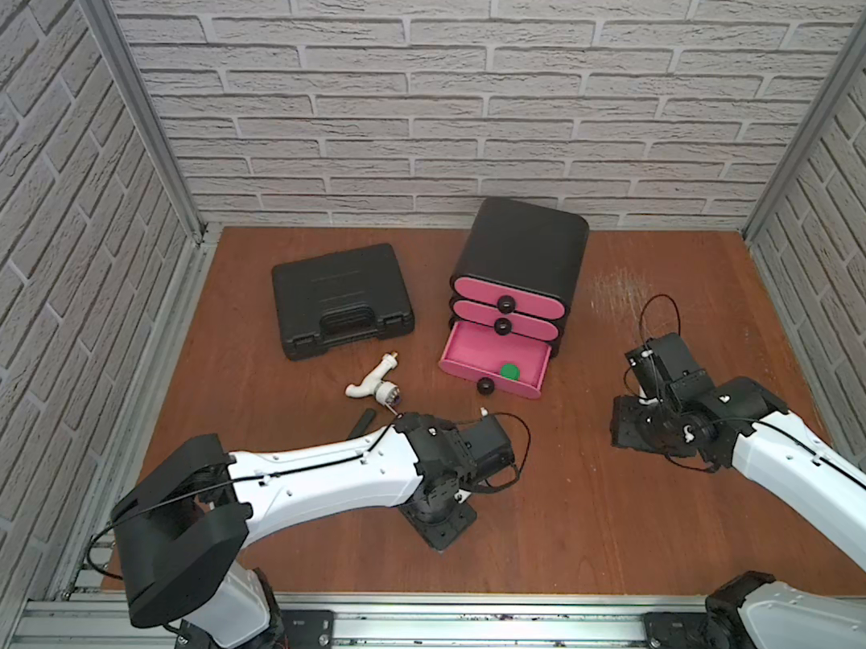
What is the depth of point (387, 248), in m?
1.124
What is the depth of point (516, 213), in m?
1.014
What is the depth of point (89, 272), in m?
0.900
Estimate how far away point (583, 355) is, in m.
1.042
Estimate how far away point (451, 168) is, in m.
1.155
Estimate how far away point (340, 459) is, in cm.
51.9
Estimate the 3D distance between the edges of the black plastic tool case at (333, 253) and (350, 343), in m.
0.191
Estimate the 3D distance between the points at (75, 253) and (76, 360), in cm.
16.0
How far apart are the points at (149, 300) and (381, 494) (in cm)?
76.5
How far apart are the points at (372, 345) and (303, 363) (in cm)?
12.4
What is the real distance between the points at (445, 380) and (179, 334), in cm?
50.9
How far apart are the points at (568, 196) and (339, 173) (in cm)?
47.1
